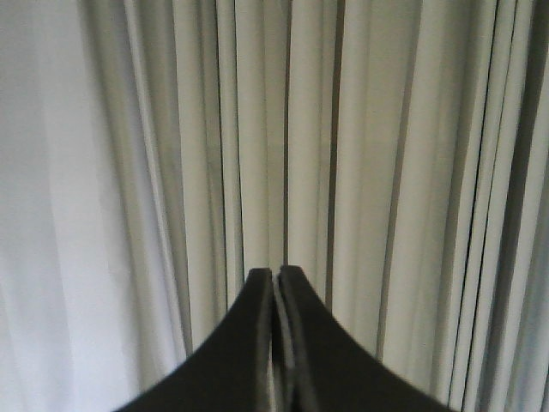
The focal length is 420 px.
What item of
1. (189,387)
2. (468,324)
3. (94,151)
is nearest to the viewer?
(189,387)

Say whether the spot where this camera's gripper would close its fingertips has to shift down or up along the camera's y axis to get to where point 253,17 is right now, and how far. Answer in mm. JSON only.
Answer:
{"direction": "up", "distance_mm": 376}

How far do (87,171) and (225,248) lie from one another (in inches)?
14.09

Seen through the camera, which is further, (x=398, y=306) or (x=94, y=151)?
(x=398, y=306)

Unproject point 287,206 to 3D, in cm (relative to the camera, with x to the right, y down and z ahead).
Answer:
(2.9, 3.4, 99.7)

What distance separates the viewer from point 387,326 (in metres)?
1.056

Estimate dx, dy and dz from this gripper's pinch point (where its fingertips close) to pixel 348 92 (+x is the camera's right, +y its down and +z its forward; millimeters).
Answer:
(154, -241, 776)

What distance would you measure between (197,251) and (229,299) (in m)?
0.145

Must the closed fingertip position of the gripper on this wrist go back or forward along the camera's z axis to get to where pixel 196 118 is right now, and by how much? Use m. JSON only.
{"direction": "forward", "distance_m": 0.793}

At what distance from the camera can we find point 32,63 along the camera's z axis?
0.828 meters

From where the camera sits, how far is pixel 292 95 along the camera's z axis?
35.81 inches

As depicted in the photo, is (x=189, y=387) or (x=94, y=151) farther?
(x=94, y=151)

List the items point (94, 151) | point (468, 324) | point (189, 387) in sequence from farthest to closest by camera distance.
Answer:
point (468, 324) → point (94, 151) → point (189, 387)

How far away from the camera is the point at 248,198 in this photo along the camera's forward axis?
37.33 inches

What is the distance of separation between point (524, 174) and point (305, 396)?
3.378ft

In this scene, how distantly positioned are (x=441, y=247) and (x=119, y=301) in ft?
2.480

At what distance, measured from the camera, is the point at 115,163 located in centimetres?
89.4

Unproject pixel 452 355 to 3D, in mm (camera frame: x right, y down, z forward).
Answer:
(434, 403, 1053)

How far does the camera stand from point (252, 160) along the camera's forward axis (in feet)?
3.030

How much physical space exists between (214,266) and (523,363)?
2.671 feet

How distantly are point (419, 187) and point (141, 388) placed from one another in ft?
2.590

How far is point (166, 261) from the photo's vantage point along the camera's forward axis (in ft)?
3.295

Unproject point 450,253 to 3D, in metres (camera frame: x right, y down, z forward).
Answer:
(0.413, 0.145, 1.007)

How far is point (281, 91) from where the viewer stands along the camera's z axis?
946 millimetres

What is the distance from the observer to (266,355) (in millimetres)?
75

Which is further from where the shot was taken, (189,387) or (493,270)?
(493,270)

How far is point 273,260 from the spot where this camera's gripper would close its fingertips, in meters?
0.926
